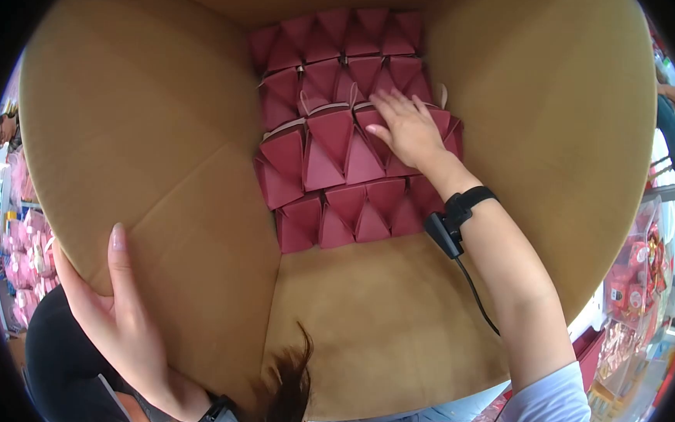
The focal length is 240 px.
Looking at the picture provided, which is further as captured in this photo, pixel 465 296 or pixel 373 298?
pixel 373 298

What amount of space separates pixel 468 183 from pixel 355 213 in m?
0.271

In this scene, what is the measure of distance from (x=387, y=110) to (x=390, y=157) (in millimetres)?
104

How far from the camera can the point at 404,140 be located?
0.325m

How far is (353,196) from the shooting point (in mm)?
468

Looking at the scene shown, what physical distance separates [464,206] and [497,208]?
4.0 cm

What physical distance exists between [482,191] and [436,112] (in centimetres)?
21.8

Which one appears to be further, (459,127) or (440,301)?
(459,127)

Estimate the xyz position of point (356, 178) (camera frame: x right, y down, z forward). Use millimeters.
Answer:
(37, -63, 449)

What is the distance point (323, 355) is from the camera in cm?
31.4

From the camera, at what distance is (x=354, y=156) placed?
43.7 centimetres

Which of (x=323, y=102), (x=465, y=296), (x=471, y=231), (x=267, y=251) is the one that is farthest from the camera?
(x=323, y=102)

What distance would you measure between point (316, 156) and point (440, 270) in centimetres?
31.7

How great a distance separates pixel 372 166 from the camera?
1.440 feet

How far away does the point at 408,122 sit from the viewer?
0.330 meters

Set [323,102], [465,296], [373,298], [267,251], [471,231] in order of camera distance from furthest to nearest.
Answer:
[323,102] → [267,251] → [373,298] → [465,296] → [471,231]

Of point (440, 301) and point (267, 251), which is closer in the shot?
point (440, 301)

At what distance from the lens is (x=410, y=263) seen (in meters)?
0.443

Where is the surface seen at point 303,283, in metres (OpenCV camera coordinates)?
(-0.067, 0.143, 0.451)

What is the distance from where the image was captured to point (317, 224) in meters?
0.499

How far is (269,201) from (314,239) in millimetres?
131

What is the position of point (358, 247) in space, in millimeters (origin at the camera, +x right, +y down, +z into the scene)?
(47, 80, 515)

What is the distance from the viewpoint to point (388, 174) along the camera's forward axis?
0.444m
